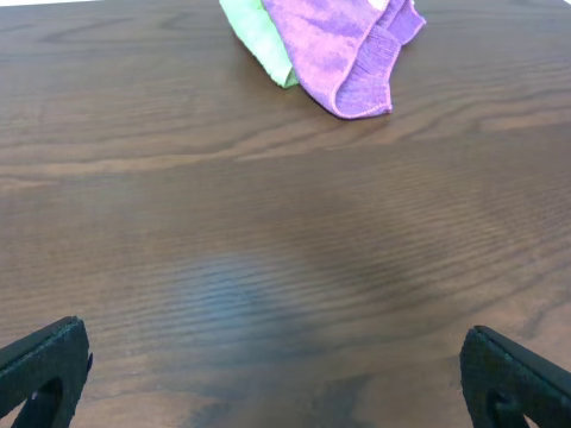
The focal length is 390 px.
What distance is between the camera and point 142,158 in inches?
12.22

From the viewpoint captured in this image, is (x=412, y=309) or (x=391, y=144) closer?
(x=412, y=309)

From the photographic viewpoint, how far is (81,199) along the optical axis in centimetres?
28.1

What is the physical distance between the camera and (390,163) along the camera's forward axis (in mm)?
318

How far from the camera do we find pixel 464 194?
0.299 meters

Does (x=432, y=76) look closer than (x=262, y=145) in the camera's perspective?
No

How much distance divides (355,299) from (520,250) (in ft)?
0.408

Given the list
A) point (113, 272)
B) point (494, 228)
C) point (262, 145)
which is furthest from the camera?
point (262, 145)

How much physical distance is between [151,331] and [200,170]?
5.24 inches

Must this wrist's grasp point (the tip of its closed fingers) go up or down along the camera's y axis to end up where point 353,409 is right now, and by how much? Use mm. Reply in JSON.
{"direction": "down", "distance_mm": 66}

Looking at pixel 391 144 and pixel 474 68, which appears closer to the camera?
pixel 391 144

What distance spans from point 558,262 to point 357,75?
229 millimetres

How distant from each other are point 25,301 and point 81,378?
0.580 feet

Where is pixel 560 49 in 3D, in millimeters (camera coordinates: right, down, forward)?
(318, -190, 452)

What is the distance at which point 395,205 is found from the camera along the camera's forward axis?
0.289 m

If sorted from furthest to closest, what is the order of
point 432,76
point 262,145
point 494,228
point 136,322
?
point 432,76 > point 262,145 > point 494,228 > point 136,322

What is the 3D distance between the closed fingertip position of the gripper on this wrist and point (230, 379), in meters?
0.126

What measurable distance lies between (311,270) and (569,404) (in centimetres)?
18.9

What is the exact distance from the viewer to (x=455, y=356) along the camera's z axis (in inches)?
8.62

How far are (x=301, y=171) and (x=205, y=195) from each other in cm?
7.8

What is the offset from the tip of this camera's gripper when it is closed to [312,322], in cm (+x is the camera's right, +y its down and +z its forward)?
(1.9, 2.9, 13.3)

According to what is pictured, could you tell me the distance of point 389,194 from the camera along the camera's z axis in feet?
0.969

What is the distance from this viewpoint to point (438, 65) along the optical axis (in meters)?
0.418

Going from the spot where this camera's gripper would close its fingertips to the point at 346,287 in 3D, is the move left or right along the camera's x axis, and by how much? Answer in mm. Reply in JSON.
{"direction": "right", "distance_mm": 42}

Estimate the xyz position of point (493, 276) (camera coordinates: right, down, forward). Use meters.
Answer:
(0.134, 0.040, 0.253)

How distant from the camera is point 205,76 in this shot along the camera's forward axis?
0.391 meters

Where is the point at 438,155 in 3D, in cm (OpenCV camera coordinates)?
(12.8, -4.9, 32.6)
